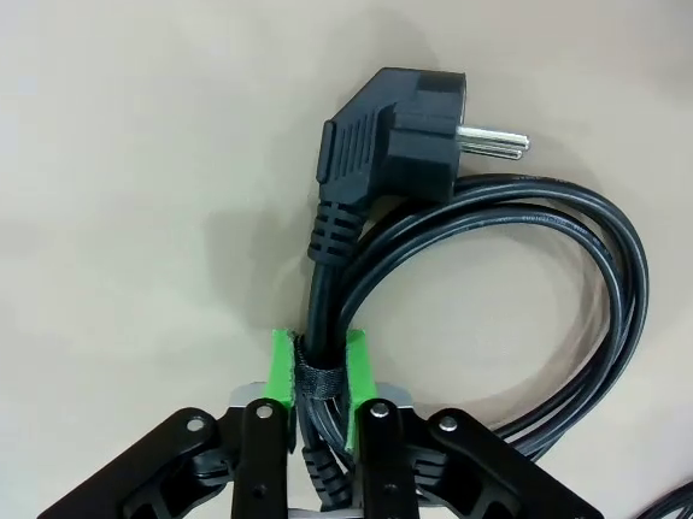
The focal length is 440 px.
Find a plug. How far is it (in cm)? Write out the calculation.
Position in the image: (397, 140)
Endpoints: (356, 94), (420, 199)
Span in the image = sqrt((420 - 356)**2 + (199 - 94)**2) = 123 px
Physical span ~ 3.4 cm
Depth = focal length * physical span / span in the image = 440 * 3.4 / 123 = 12.2 cm
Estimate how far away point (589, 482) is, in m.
0.21
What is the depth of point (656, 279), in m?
0.15
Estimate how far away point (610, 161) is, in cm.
13.3
